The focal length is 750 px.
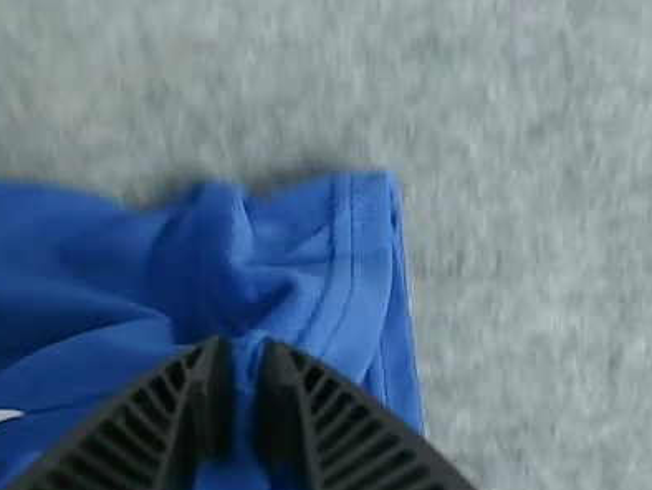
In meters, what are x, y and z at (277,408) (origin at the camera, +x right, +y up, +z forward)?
(-0.008, -0.025, 0.118)

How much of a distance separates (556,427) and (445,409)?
3.5cm

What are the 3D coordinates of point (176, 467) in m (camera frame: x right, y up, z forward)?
(-0.020, -0.030, 0.103)

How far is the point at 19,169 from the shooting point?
26.9 centimetres

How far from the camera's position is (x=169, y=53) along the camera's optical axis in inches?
10.70

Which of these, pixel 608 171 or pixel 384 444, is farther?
pixel 608 171

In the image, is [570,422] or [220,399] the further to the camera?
[570,422]

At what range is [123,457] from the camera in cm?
9.8

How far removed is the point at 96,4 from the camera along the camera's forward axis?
0.915 feet

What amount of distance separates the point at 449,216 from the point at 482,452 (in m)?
0.076

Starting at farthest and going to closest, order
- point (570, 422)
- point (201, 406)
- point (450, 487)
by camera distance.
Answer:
point (570, 422) > point (201, 406) > point (450, 487)

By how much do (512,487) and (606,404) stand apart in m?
0.039

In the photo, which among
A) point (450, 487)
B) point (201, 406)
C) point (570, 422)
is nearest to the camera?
point (450, 487)

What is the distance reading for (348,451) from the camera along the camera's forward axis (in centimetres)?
10.0

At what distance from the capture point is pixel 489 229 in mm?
251

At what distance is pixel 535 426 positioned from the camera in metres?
0.241

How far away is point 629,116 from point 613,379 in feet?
0.287

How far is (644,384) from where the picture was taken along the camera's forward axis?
0.238 meters

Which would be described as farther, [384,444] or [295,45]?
[295,45]

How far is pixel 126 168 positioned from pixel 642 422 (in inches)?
7.46

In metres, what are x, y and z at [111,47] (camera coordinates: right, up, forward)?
(-0.080, 0.074, 0.275)

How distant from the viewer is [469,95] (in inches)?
10.19

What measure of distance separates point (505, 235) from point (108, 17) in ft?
0.544
